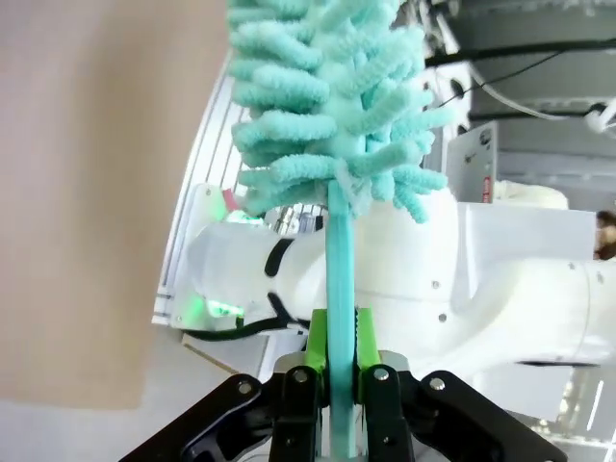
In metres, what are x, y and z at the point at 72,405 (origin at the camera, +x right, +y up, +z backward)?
(-0.255, -0.183, -0.284)

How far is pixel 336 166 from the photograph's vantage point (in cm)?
10.9

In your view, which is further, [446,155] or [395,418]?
[446,155]

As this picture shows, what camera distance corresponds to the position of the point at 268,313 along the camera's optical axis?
468 millimetres

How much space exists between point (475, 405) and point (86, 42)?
423mm

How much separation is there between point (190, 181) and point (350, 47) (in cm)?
48.7

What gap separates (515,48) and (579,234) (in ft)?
1.07

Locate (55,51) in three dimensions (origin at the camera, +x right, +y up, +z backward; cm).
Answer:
(-25.7, 18.8, -25.0)

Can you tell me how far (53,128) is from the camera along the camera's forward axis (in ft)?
0.87

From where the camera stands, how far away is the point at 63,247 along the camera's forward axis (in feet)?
0.94

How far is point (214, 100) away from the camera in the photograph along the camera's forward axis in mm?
565

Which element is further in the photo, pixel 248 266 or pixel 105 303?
pixel 248 266

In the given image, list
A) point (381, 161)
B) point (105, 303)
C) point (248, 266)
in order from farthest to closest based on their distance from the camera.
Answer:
point (248, 266) → point (105, 303) → point (381, 161)

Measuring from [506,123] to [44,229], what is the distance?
293.5cm

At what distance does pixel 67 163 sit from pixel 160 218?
12.3 centimetres

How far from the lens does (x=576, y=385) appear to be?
1.72 metres

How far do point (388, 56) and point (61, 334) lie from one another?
368 millimetres

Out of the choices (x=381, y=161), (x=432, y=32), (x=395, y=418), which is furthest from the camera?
(x=432, y=32)

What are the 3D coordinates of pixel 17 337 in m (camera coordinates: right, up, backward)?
(-0.285, -0.099, -0.245)

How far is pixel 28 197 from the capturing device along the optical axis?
0.25 m

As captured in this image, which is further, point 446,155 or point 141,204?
point 446,155

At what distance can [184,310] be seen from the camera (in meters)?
0.54

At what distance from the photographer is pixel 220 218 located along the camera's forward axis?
0.57 meters
